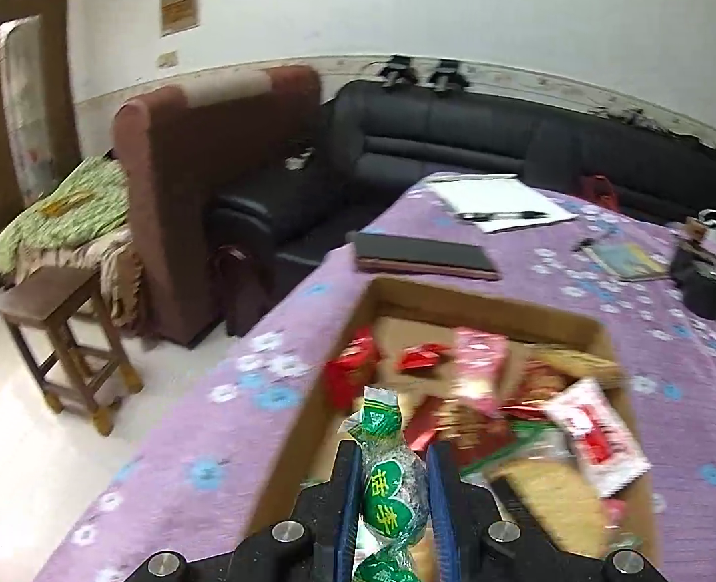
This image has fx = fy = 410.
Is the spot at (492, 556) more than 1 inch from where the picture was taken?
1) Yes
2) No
1
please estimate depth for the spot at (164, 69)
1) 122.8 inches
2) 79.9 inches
2
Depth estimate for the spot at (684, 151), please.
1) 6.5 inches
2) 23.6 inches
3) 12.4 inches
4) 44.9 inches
4
